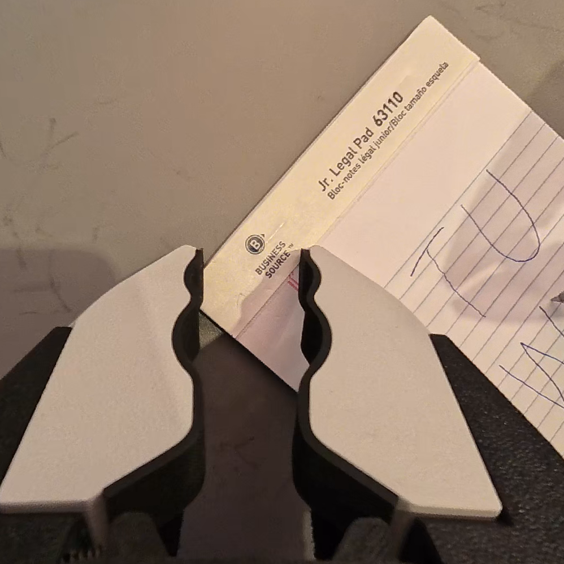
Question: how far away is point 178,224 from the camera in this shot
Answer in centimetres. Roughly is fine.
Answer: 14 centimetres.

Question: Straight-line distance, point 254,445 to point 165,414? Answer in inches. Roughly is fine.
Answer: 3 inches.

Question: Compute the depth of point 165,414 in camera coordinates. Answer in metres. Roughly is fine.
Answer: 0.07 metres.

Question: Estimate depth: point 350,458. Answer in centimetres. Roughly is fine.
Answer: 7 centimetres.

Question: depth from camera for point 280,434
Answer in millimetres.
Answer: 147 millimetres.

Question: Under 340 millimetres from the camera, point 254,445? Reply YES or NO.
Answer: YES.

